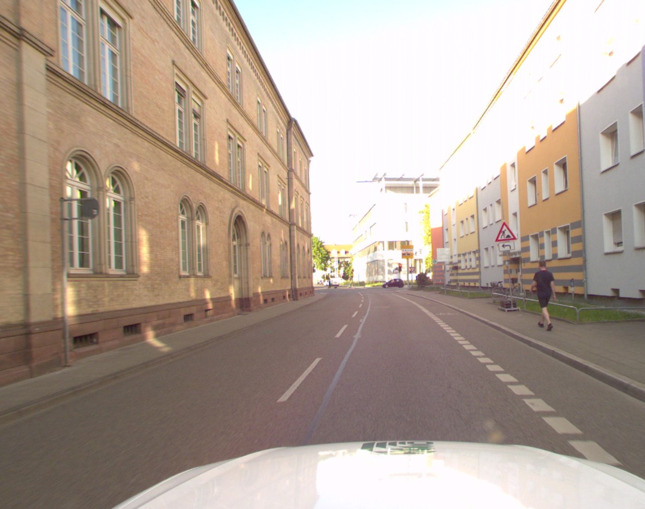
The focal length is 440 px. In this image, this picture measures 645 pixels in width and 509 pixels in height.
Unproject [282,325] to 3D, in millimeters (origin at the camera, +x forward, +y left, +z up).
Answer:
(15804, 1247, -2482)

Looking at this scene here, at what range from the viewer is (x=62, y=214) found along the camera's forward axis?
10155 millimetres

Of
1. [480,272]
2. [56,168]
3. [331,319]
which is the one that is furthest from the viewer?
[480,272]

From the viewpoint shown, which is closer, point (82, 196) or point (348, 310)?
point (82, 196)

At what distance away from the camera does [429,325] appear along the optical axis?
43.4 ft

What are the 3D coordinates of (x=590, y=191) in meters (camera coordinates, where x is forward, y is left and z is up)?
(14.77, -9.76, 2.29)

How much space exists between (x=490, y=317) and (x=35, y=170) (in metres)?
12.4

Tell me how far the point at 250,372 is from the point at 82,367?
3641 mm

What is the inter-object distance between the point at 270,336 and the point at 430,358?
5.92 m

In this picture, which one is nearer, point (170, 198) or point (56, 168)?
point (56, 168)

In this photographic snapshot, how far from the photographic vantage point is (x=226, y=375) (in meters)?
7.72

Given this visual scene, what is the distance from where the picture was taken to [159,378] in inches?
314

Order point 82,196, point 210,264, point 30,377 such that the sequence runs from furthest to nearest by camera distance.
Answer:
point 210,264, point 82,196, point 30,377

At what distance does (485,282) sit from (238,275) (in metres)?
17.3

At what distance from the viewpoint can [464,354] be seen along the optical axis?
8012 millimetres

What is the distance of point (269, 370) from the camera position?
26.1 ft

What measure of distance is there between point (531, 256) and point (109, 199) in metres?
18.2

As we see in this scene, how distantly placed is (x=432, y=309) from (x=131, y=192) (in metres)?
12.9

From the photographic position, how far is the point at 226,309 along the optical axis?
19549 mm

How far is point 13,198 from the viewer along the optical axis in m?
8.50

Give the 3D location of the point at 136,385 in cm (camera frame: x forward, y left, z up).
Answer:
(757, 289, -210)

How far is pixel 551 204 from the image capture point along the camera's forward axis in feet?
60.4

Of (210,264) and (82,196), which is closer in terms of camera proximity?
(82,196)
